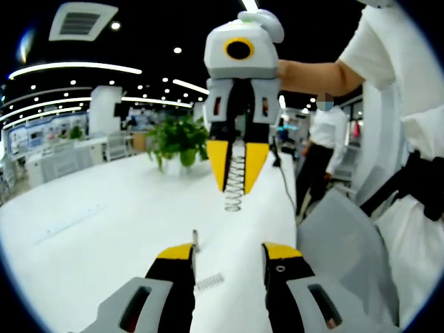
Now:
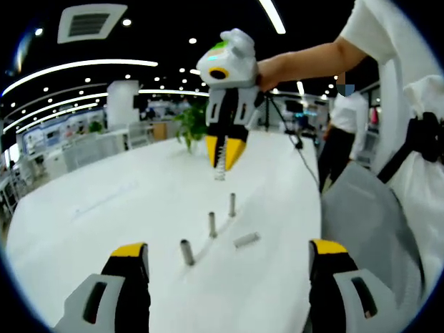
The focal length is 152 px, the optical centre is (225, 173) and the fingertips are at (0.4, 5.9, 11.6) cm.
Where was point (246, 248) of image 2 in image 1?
[209, 291]
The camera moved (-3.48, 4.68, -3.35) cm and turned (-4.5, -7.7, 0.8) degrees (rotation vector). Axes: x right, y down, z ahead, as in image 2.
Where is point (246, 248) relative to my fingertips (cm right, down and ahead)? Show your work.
Same point in image 1: (209, 291)
Lens distortion: too large to triangulate
Estimated depth ≈ 25.4 cm
Right of the camera ≈ 3.8 cm
Down from the camera ≈ 13.9 cm
From the fingertips = (right, down, depth) - fingertips = (3.8, 13.9, 25.4) - (0.4, 5.9, 11.6) = (3.4, 8.0, 13.8) cm
Would the fingertips close on that exact spot? no
